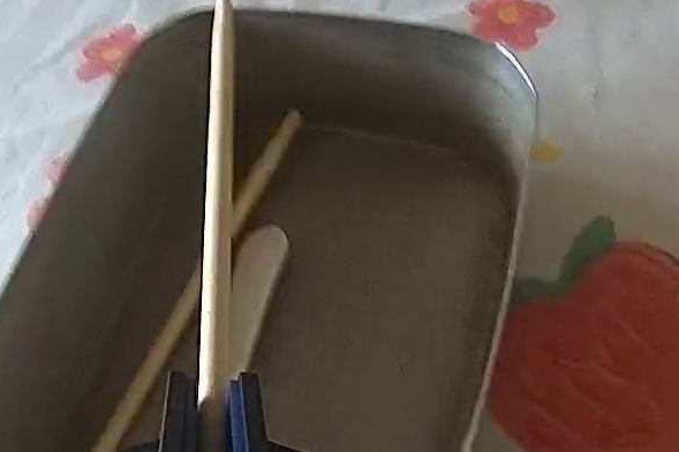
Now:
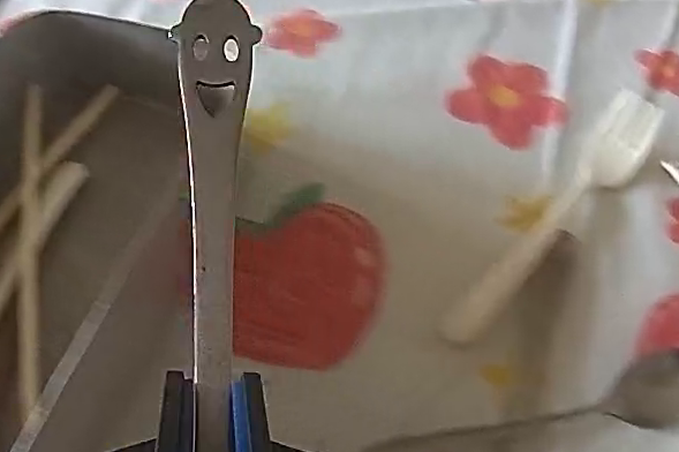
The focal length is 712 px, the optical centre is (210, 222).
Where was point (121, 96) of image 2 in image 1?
[304, 124]
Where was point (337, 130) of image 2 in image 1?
[601, 141]
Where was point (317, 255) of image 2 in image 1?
[635, 314]
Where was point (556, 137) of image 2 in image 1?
out of view
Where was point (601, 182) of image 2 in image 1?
out of view
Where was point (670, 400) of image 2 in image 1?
out of view
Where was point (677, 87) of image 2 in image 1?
out of view
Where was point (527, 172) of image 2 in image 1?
out of view
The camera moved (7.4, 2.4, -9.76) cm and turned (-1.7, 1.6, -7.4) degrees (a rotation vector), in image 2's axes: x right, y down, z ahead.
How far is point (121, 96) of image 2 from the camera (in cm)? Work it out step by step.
In image 1: (304, 124)
Lens distortion: small
Corrected for the turn = (304, 124) rotated by (1.7, -1.6, 7.4) degrees = (297, 115)
Parallax in x = 297 − 121 = 176 px
Pixels from centre = 297 − 210 = 87 px
Depth = (focal length × move right − pixels from centre × move ahead) / parallax = (712 × 7.4 − 87 × (-9.76)) / 176 = (5268.8 − (-849.12)) / 176 = 6117.92 / 176 = 34.8 cm
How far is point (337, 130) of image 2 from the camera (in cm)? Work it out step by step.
In image 1: (601, 141)
Lens distortion: too large to triangulate
Estimated depth ≈ 31.8 cm
